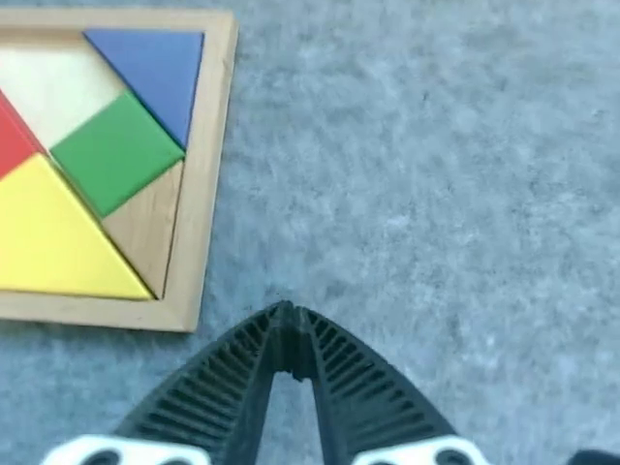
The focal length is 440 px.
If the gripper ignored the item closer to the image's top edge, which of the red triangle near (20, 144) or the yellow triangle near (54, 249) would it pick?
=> the yellow triangle
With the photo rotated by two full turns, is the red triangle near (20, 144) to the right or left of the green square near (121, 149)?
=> left
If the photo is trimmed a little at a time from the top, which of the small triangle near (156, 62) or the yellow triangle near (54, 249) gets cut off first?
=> the small triangle
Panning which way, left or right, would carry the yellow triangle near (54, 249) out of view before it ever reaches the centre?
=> right
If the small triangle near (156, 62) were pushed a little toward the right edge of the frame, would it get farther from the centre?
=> no
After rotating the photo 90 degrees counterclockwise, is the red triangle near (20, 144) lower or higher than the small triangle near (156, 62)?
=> lower
